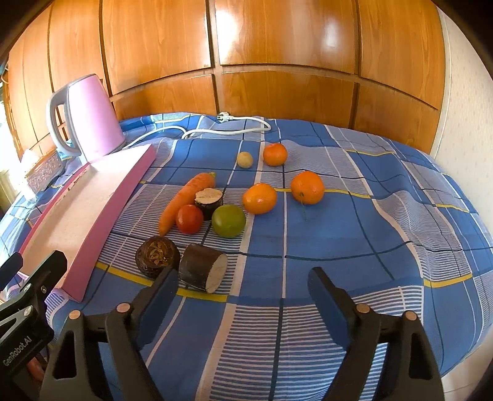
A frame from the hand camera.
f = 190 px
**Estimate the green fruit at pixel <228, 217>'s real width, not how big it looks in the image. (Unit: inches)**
1.3in.

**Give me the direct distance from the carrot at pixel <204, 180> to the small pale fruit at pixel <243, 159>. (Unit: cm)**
8.5cm.

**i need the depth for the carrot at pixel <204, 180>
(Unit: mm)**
229mm.

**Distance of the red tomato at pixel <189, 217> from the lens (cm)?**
18.5cm.

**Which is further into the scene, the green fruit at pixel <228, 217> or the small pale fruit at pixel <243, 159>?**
The small pale fruit.

